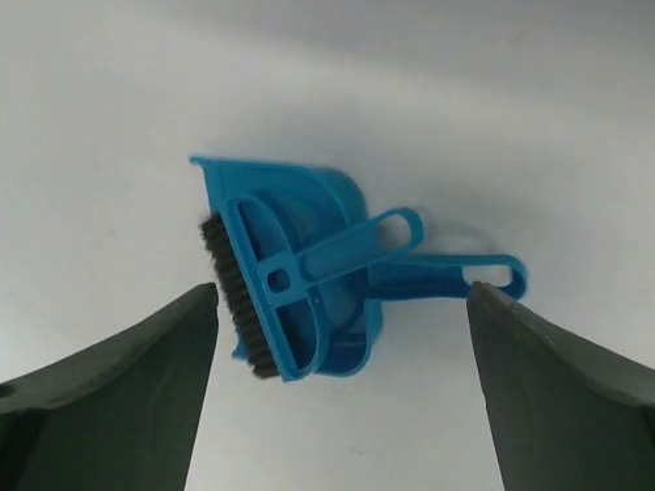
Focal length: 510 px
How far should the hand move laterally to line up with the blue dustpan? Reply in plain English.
It's 1.3 centimeters left.

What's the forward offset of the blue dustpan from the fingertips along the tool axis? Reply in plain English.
Still 5.9 centimeters.

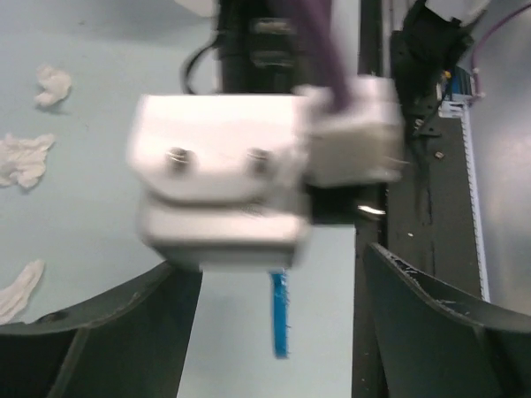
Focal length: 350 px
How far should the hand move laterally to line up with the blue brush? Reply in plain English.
It's 0.3 centimeters left.

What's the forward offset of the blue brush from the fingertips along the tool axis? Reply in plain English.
Still 0.7 centimeters.

